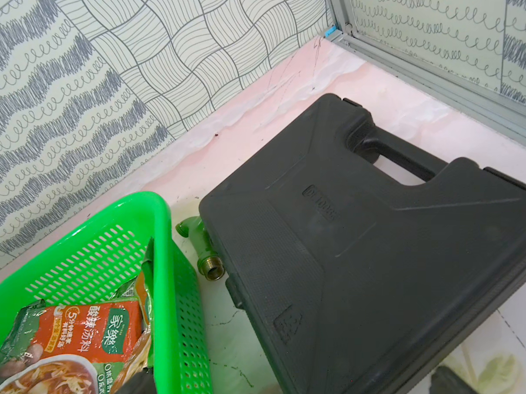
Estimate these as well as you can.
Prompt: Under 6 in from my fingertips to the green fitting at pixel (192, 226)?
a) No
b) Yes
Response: a

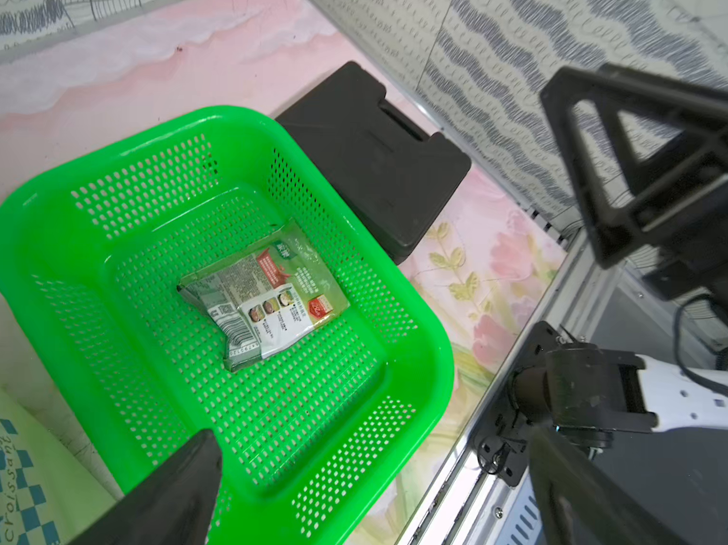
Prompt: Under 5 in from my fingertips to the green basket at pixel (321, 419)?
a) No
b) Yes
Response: a

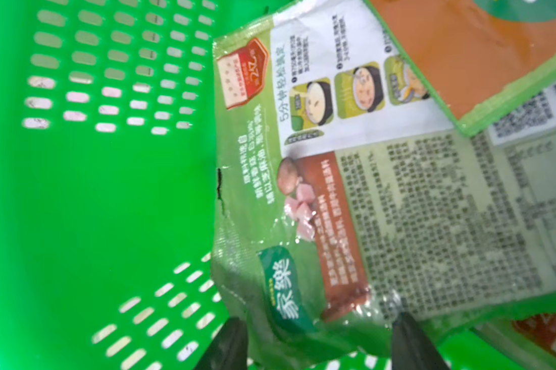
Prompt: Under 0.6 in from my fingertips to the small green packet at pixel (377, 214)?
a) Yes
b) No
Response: b

